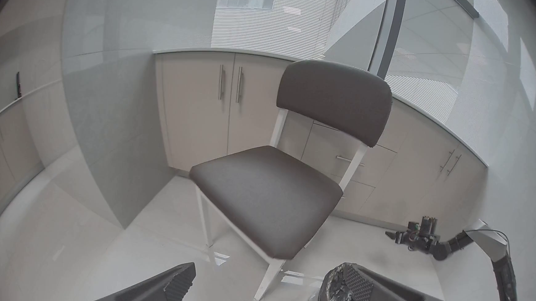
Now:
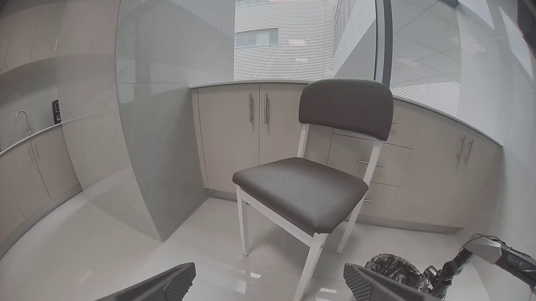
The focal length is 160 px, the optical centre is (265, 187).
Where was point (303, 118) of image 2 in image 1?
[282, 104]
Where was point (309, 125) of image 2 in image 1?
[288, 111]
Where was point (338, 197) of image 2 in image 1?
[306, 212]
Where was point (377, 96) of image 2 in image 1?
[374, 95]
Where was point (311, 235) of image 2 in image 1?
[271, 257]
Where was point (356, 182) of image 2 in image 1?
[330, 188]
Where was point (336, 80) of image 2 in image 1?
[327, 63]
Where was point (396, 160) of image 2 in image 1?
[377, 161]
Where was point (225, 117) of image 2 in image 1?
[192, 91]
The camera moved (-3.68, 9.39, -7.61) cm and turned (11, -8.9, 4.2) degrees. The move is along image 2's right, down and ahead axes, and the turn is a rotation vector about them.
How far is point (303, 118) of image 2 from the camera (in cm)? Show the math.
In image 1: (282, 104)
Lens distortion: too large to triangulate
Estimated depth: about 66.9 cm
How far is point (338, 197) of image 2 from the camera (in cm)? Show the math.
In image 1: (306, 212)
Lens distortion: small
Corrected for the turn = (306, 212) rotated by (-11, 8.9, -4.2) degrees = (340, 243)
Shift in y = 243 - 197 = 46 px
Pixels from centre = 243 - 187 = 56 px
Depth = (focal length * move down - pixels from centre * move ahead) / shift = (160 * 9.39 - 56 * (-7.61)) / 46 = (1502.4 - (-426.16)) / 46 = 1928.56 / 46 = 41.9 cm
